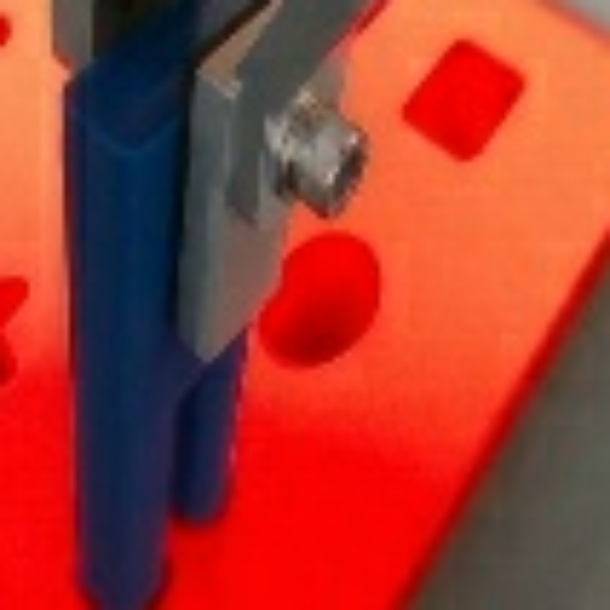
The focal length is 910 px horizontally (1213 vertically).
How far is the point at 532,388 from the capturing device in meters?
0.283

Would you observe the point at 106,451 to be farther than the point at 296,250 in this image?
No

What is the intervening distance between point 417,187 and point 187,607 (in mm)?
116

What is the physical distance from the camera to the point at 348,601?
0.202 metres

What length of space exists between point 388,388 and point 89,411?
102 mm

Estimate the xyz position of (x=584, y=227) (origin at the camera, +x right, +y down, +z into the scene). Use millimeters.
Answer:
(74, -15, 266)

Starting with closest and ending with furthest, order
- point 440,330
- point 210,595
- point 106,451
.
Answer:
point 106,451
point 210,595
point 440,330

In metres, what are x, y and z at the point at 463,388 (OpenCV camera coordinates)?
(0.038, 0.016, 0.235)

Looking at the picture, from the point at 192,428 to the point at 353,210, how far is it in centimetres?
9.0

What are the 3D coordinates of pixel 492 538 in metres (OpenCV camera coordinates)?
(0.053, 0.051, 0.272)

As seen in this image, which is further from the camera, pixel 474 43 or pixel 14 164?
pixel 474 43

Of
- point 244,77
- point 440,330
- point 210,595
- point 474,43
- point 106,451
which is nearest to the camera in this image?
point 244,77

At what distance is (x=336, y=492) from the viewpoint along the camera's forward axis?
8.46 inches

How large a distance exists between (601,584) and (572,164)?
3.51 inches

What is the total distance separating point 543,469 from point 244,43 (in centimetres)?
19.8

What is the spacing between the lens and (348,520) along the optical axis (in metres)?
0.212

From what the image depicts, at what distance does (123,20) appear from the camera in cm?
12.6

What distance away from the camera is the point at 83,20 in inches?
4.80

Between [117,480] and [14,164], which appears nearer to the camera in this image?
[117,480]

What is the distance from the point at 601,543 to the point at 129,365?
0.601ft

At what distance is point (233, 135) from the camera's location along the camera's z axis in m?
0.113

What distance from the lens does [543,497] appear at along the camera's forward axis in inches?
11.06

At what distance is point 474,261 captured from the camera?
255 mm
